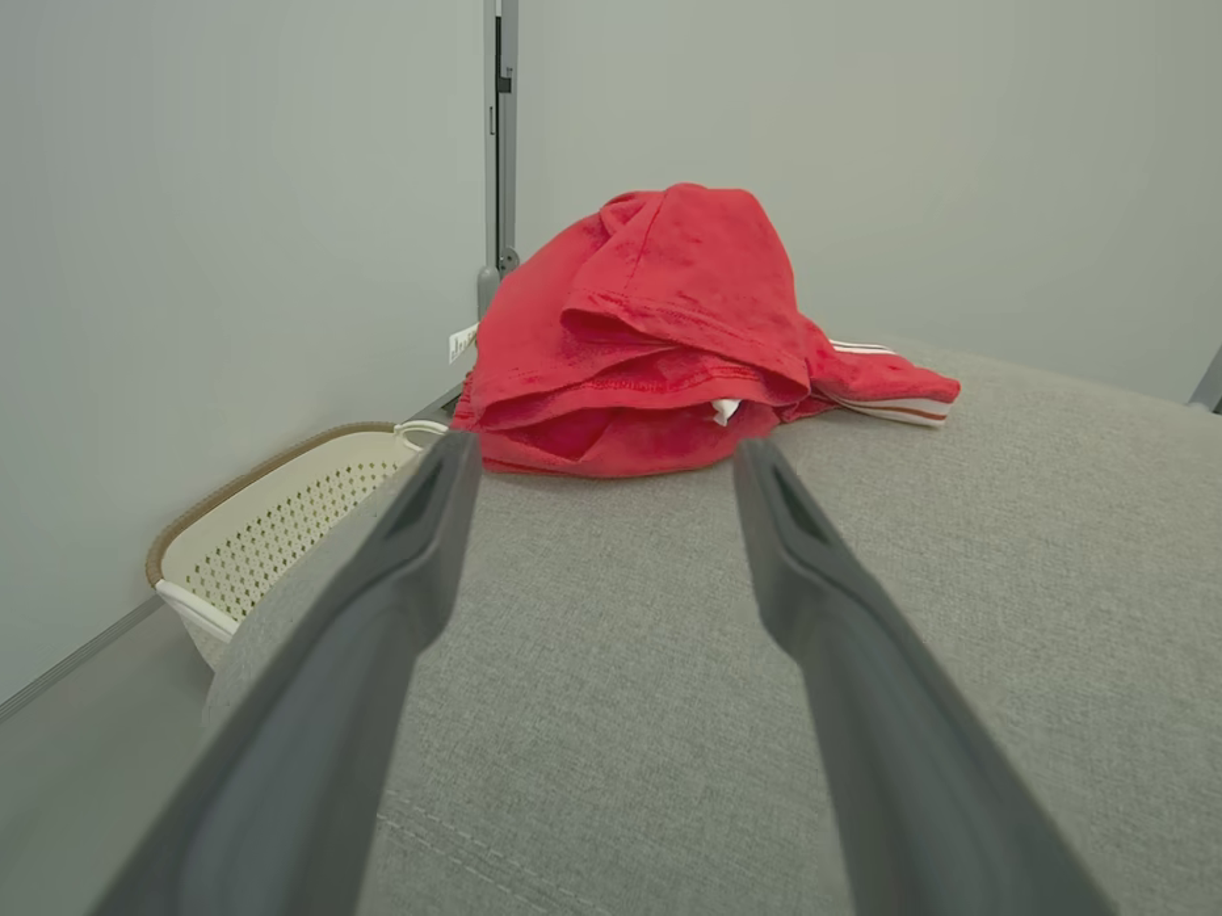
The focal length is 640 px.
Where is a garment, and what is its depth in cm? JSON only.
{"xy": [653, 339], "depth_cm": 30.8}
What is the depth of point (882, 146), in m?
0.78
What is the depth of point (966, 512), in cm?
32.3
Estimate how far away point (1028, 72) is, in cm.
69.3
